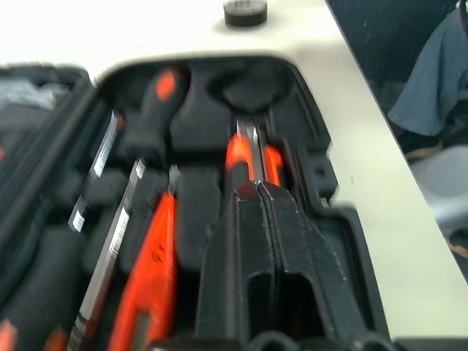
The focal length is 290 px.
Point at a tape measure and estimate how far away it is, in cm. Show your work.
Location: (241, 12)
Edge pixels: (224, 13), (266, 13)
Size in the image = 266 - 224 = 42 px
Actual size ≈ 4.6 cm
Depth = focal length × actual size / size in the image = 290 × 4.6 / 42 = 31.8 cm
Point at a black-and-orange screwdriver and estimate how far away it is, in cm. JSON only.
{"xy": [145, 314], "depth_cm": 10.0}
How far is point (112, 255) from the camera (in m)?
0.118
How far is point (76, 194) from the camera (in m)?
0.138
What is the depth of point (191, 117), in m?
0.170
